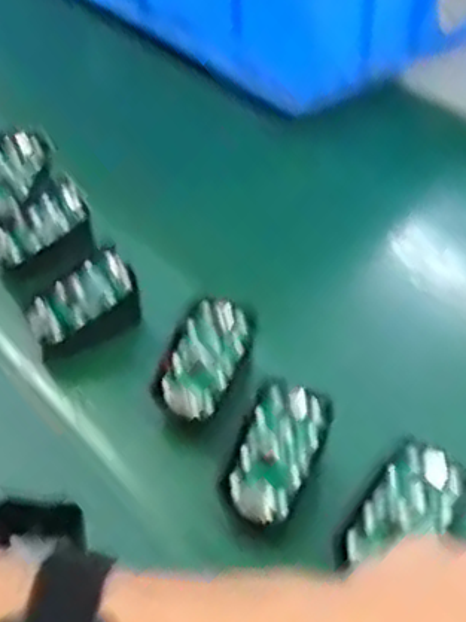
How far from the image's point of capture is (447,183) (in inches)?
38.71

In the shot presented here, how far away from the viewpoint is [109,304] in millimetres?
569

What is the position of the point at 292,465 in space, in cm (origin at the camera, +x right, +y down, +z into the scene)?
(2.9, 7.5, 46.9)

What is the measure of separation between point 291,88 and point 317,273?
0.862 feet

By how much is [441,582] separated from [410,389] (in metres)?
0.797

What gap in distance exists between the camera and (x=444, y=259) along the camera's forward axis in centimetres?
103.9

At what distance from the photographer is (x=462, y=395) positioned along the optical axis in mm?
1141

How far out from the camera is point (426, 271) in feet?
3.415

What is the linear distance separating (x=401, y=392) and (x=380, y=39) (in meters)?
0.484

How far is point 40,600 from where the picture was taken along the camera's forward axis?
0.908 ft

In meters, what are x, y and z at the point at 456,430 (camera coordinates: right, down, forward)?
(0.268, 0.144, 1.159)

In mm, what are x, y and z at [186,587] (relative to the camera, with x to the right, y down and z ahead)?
(-15, 88, 303)

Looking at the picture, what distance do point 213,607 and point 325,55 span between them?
1.756ft

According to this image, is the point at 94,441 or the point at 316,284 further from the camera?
the point at 316,284

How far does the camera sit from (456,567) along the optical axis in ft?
1.116

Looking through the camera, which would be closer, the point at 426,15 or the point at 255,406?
the point at 255,406

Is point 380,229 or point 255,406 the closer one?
point 255,406

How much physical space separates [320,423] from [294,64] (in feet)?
1.206

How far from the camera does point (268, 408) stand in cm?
48.4

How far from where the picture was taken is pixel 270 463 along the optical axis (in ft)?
1.556

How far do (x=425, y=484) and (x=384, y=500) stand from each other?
2.0cm

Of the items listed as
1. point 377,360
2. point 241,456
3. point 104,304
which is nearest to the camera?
point 241,456

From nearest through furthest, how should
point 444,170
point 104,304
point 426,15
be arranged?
point 104,304, point 426,15, point 444,170
